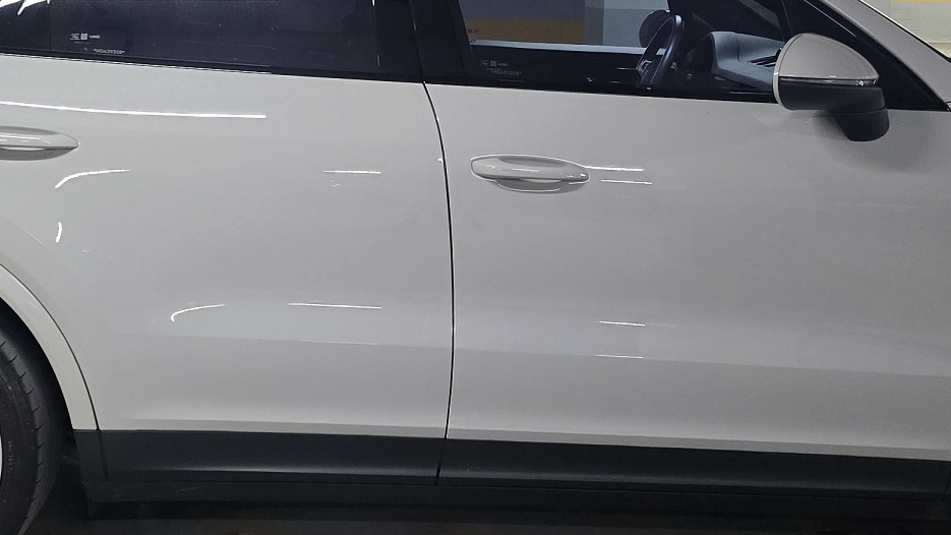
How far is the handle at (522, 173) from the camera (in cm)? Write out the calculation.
Opposite edges: (471, 170), (588, 175)
Actual span ≈ 24.2 cm
Span in pixels = √((588 - 471)² + (175 - 170)²) = 117 px
Focal length ≈ 1620 px
Distance = focal length × actual span / span in pixels = 1620 × 24.2 / 117 = 335.1 cm
